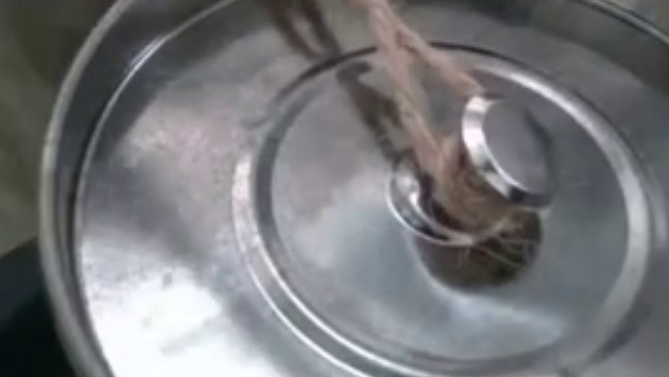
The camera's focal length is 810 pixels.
Input: How far off is the spot at (28,355) from whoever took this picture (cm)? Reply in plain English.
Output: The spot at (28,355) sits about 7.7 cm away.
Input: Determine the distance from the spot at (348,303) to the spot at (308,255). Report lengths in cm. Reply in plain English.
Output: Roughly 0.6 cm in a straight line.
Input: If I'm looking through this camera, how far away is the spot at (340,128) (cm)? Reply in plain English.
Output: Its depth is about 8.7 cm.
Input: What depth does the camera see the spot at (308,255) at (cm)? Reply in plain English.
Output: The spot at (308,255) sits about 7.8 cm away.
Input: What's the length of the vector from the spot at (193,96) to the spot at (340,128) (cm)? Reply in plain English.
Output: Looks like 1.8 cm.
Input: The spot at (280,168) to the spot at (98,255), how far (cm)? Reply in plain English.
Output: Around 2.0 cm, point to point.
